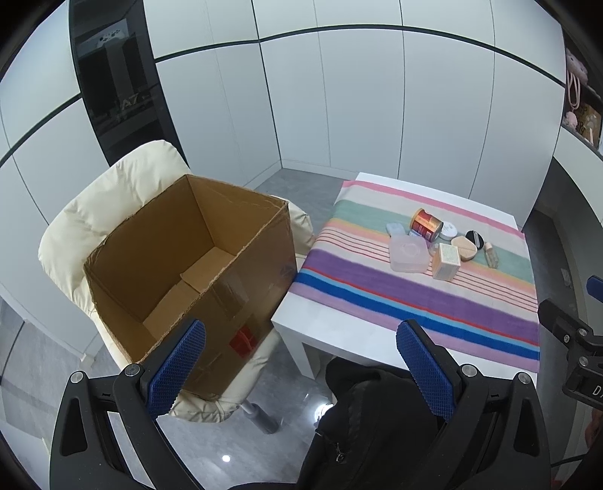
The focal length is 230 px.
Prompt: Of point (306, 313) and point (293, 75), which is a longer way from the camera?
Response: point (293, 75)

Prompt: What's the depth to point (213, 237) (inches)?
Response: 22.0 inches

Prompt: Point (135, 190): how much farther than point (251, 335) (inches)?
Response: 5.4 inches

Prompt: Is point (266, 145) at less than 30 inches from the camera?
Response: no

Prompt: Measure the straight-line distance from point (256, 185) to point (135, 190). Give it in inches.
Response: 44.2 inches

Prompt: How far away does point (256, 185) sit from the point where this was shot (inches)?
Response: 62.1 inches

